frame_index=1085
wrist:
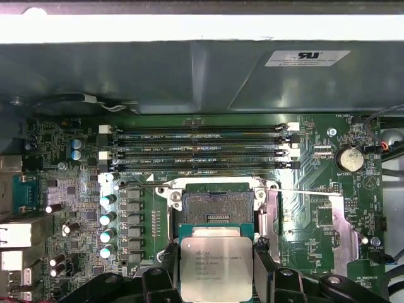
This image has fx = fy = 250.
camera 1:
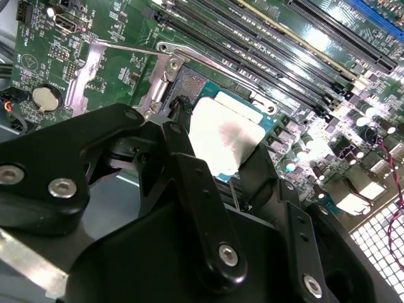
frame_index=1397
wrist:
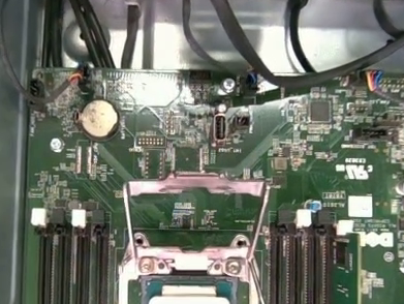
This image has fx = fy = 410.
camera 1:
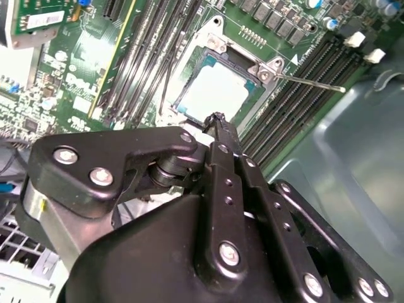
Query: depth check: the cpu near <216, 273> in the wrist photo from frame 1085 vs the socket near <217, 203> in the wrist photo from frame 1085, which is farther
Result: That's the socket.
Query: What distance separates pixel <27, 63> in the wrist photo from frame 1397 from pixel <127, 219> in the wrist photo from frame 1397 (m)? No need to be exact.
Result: Somewhere around 0.10 metres.
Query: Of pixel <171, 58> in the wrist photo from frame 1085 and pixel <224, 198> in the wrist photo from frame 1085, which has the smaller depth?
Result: Pixel <171, 58> in the wrist photo from frame 1085, it seems.
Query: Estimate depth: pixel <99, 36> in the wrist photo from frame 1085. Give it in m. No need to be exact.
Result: It's roughly 0.06 metres from the lens.
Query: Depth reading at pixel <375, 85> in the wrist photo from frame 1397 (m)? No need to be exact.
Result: Around 0.23 metres.
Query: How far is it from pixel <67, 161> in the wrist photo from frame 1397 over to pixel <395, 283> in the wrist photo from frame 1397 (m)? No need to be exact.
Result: 0.19 metres or so.
